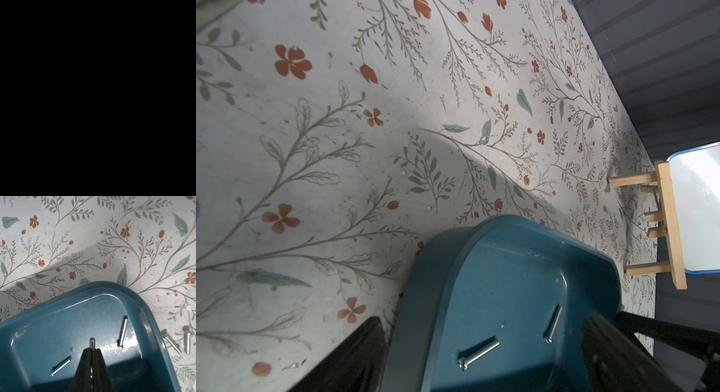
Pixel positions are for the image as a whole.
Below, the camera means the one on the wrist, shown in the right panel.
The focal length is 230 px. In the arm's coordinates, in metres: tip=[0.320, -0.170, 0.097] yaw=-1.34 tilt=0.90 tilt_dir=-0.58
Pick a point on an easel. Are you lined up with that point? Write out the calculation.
Easel: pixel (670, 222)
Spot straight below the gripper: (410, 292)
Error right in the image ≈ 0.409 m
Error up in the image ≈ 0.043 m
Image right, in the arm's axes = (cos(yaw), sin(yaw)) = (cos(-1.34), sin(-1.34)) = (0.229, -0.973)
Image up, in the arm's axes = (-sin(yaw), cos(yaw)) = (0.973, 0.229)
Move = error right × image right + error up × image up = 0.409 × (0.229, -0.973) + 0.043 × (0.973, 0.229) = (0.135, -0.388) m
Goal = tip + move = (0.320, -0.170) + (0.135, -0.388) = (0.455, -0.558) m
Length of the move = √(0.135² + (-0.388)²) = 0.411 m
Lined up (within 0.02 m)? 0.411 ≥ 0.02, so no
